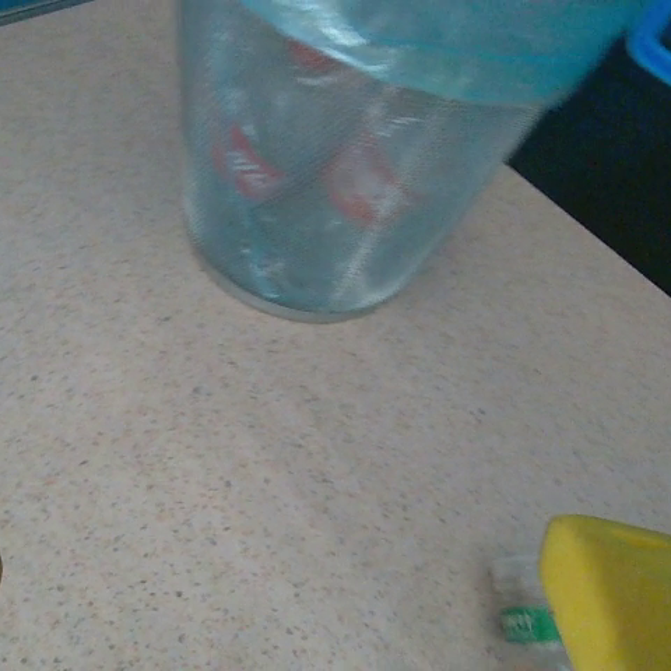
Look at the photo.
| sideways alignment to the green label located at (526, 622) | Right: 152 mm |
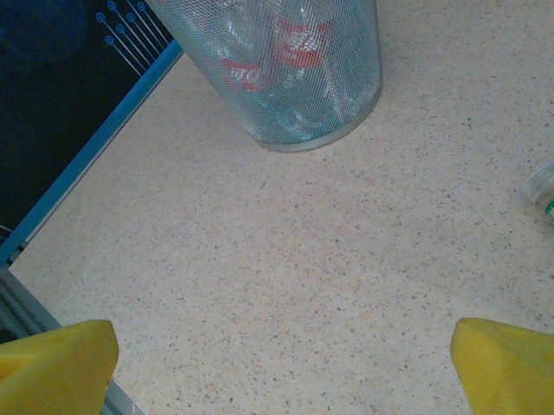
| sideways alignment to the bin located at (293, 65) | Right: 12 mm |
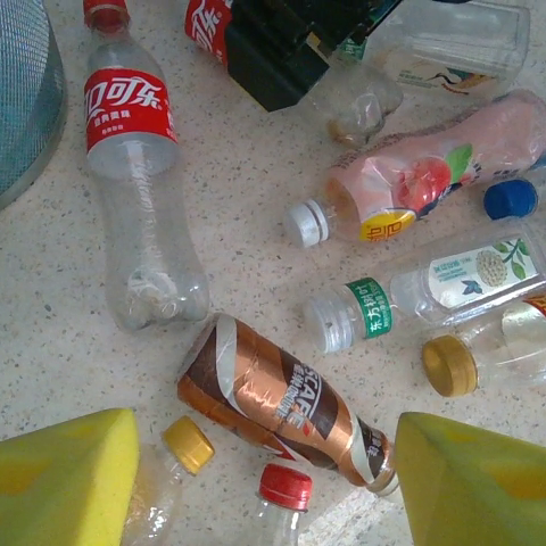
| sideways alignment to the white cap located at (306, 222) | Right: 25 mm |
